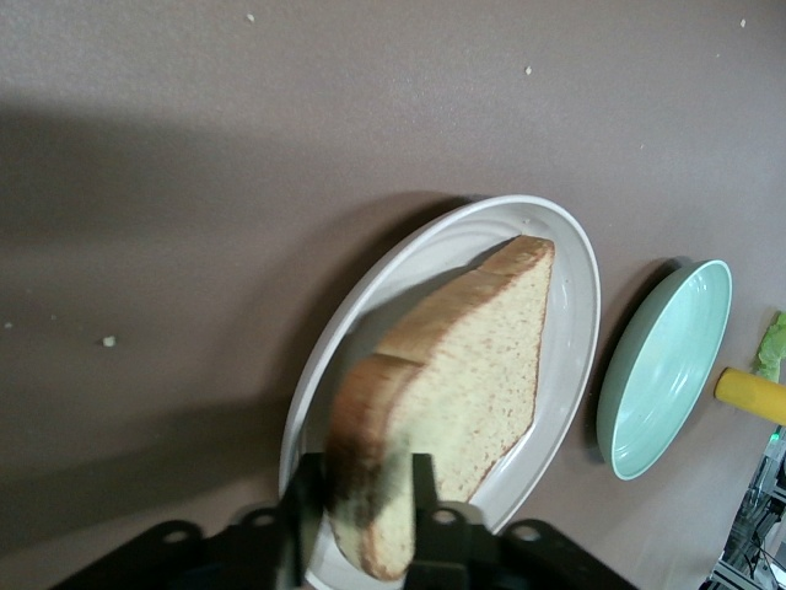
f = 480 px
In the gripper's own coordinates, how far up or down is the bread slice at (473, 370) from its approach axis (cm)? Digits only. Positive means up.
+3.3
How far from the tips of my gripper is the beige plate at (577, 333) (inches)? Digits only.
6.8
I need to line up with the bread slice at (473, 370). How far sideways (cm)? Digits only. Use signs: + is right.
+4.0
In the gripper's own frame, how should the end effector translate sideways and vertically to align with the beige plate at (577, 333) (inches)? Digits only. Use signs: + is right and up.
+4.6, +1.3
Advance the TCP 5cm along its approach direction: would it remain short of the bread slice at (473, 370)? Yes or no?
no
